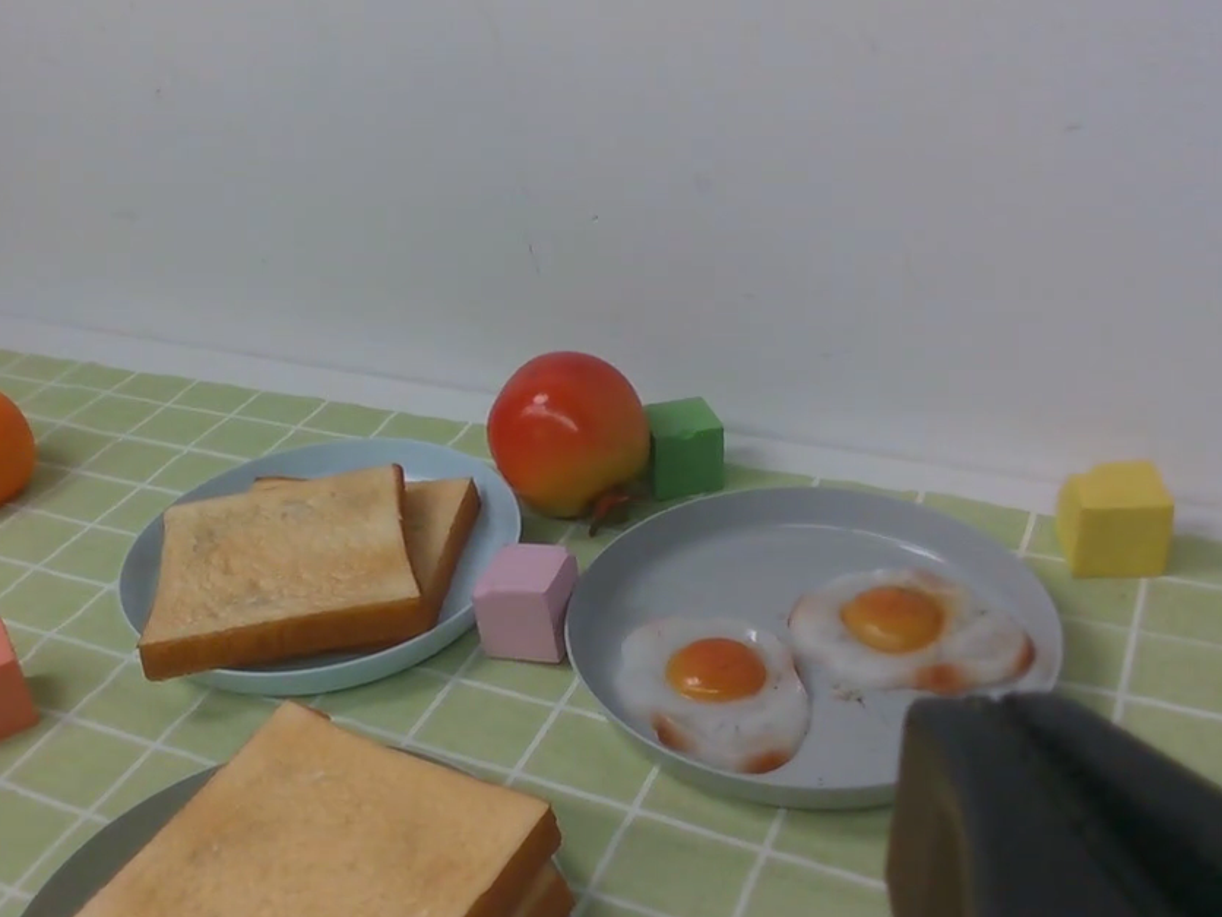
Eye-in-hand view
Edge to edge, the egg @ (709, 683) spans 3.0 inches.
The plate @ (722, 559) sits 23.2 inches from the camera.
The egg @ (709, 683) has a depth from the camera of 20.2 inches.
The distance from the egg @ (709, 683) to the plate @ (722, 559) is 3.6 inches.
